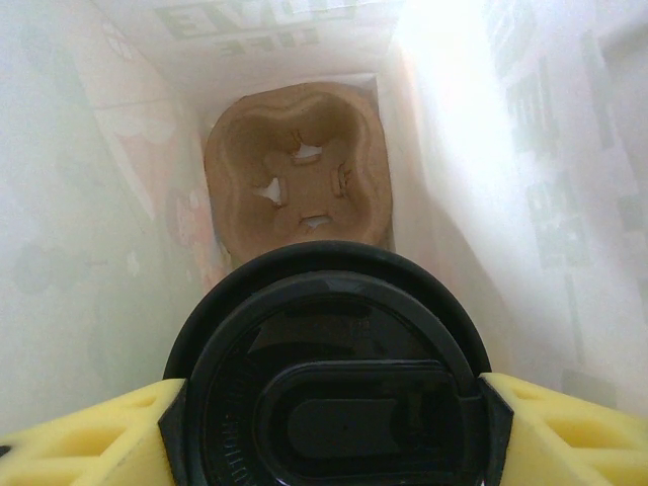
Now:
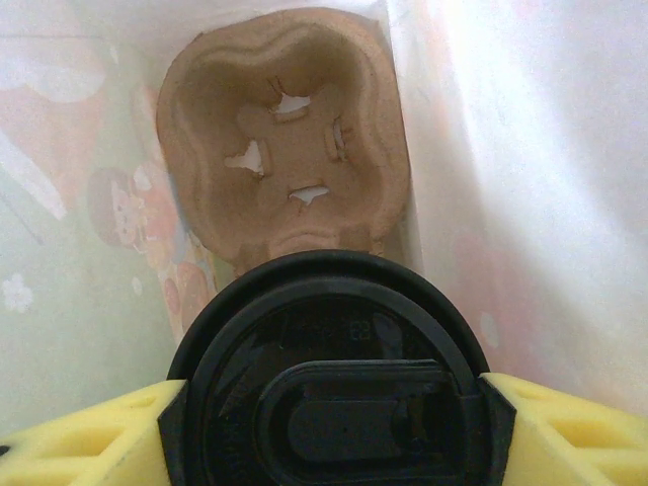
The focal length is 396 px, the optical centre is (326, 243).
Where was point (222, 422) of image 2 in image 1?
moved
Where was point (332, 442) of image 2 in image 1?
moved
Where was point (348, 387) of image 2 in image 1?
moved
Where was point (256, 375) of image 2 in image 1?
moved
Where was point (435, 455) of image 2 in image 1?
moved
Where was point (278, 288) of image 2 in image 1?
moved
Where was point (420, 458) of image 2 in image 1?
moved
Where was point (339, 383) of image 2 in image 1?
moved
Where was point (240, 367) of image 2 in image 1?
moved
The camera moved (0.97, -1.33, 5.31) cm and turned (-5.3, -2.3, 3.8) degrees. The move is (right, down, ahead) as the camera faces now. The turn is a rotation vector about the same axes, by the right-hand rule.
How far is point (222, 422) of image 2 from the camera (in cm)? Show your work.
Same point in image 1: it moved, so can't triangulate
Depth ≈ 8.4 cm
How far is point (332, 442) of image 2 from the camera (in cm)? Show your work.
Same point in image 1: it moved, so can't triangulate
Depth ≈ 8.2 cm
